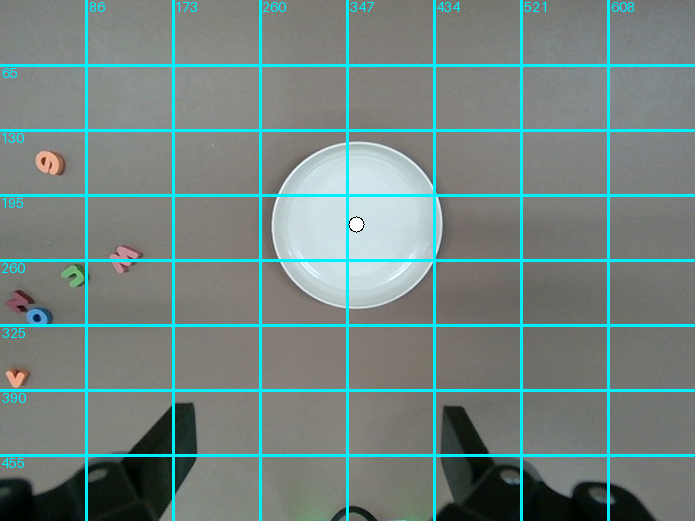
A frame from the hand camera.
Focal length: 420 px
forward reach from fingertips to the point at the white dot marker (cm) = 35.2
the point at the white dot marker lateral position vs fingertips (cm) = right 2.2
